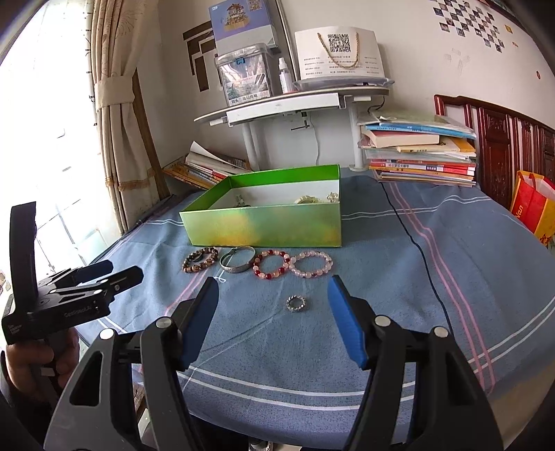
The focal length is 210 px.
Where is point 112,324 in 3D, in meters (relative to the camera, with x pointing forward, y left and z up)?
(0.229, 0.247, -0.151)

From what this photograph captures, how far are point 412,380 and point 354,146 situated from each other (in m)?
0.625

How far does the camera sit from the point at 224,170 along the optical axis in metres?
0.643

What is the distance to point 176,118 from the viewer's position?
2.373 feet

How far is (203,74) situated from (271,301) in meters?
0.802

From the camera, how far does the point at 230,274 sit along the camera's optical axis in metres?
0.303

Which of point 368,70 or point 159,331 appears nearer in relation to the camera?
point 159,331

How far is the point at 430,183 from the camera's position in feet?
1.374

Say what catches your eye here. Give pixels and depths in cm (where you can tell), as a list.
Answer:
- green box [264,226]: 32.3 cm
- small sparkling ring [296,303]
- red-and-pink beaded bracelet [272,265]
- silver bangle [237,264]
- brown wooden-bead bracelet [200,260]
- blue plaid cloth [451,243]: 24.4 cm

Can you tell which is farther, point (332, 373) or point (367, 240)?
point (367, 240)

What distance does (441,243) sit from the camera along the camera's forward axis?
0.823 ft

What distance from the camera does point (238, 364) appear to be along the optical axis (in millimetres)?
175

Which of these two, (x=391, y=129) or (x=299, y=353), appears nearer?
(x=299, y=353)

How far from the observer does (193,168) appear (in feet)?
2.156

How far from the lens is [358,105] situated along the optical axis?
0.535 meters

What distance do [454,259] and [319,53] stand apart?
1.879 feet

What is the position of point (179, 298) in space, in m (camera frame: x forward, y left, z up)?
(0.269, 0.134, -0.103)

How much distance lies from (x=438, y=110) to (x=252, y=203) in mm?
706
